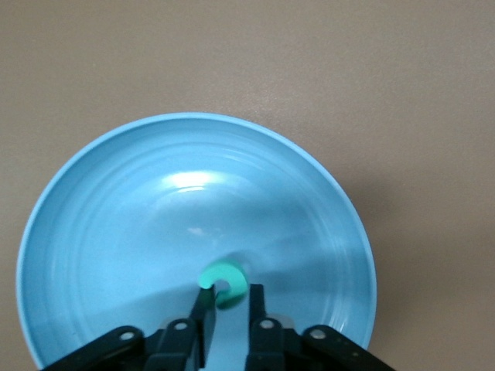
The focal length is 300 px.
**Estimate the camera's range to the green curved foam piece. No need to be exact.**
Somewhere near 15 cm.

